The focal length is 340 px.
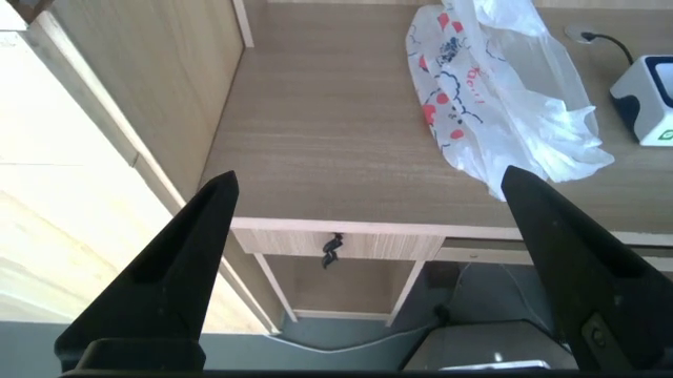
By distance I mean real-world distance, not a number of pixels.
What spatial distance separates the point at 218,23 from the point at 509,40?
438 millimetres

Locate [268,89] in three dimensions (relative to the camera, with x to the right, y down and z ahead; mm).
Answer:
(-104, -163, 530)

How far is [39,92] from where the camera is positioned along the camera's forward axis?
0.24 m

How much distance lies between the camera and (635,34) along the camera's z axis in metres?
0.61

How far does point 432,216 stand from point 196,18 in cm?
36.4

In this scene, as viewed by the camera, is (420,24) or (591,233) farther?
(420,24)

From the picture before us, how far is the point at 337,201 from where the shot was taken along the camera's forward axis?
41.9cm

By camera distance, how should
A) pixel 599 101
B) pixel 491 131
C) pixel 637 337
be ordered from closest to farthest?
pixel 637 337 < pixel 491 131 < pixel 599 101

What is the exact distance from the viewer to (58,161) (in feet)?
1.01

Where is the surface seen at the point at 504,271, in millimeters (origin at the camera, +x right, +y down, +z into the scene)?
(527, 235, 1096)

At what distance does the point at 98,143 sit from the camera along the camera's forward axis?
28.7cm

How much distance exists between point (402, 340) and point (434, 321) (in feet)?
0.37

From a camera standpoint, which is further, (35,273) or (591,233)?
(35,273)

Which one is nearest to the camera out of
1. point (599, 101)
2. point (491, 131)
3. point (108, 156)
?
point (108, 156)

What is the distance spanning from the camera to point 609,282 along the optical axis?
0.08 m

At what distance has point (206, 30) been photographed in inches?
17.32

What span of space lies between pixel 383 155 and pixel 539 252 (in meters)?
0.36

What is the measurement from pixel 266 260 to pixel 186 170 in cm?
26.7

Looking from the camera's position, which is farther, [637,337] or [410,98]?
[410,98]

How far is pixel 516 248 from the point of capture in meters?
0.49

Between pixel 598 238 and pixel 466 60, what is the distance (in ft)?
1.24

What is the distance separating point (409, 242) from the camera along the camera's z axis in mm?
477

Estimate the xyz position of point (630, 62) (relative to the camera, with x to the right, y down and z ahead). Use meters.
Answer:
(0.470, -0.216, 0.557)
